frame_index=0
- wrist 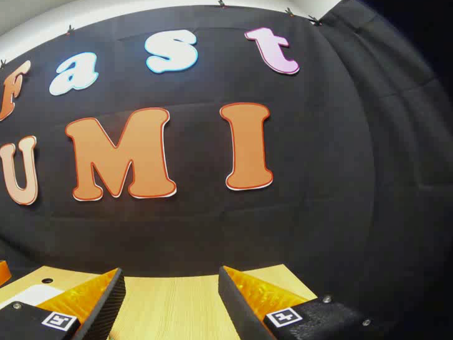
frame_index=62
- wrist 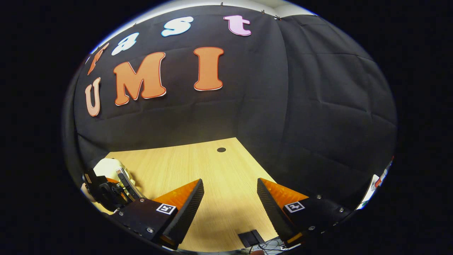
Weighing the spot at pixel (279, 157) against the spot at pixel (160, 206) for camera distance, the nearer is the spot at pixel (160, 206).
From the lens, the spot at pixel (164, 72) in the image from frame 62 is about 0.460 m away.
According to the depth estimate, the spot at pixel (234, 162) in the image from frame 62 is 0.548 m from the camera.
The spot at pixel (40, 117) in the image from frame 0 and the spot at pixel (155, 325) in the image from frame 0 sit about 0.878 m from each other.
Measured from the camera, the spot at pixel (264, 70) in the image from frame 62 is 0.612 m away.
